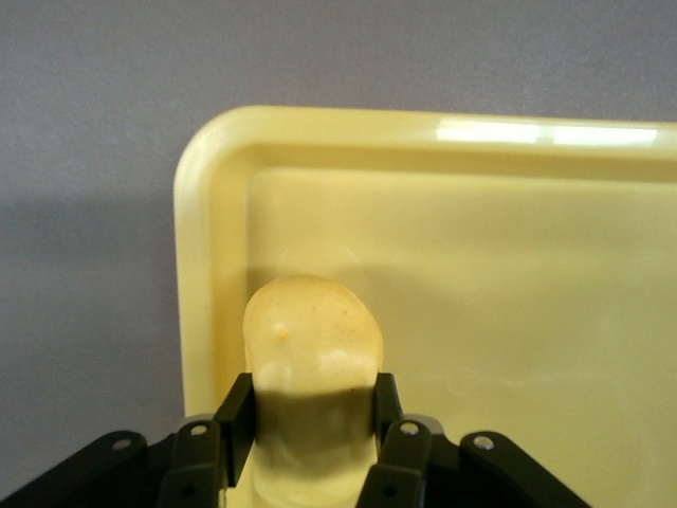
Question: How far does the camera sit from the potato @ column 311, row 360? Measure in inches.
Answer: 5.7 in

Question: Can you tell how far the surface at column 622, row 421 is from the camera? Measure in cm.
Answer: 22.9 cm

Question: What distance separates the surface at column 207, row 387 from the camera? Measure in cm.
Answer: 20.6 cm

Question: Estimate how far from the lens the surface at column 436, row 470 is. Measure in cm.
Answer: 10.5 cm

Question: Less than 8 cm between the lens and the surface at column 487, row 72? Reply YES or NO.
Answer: NO

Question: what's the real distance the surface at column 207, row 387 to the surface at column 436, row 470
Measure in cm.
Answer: 13.6 cm

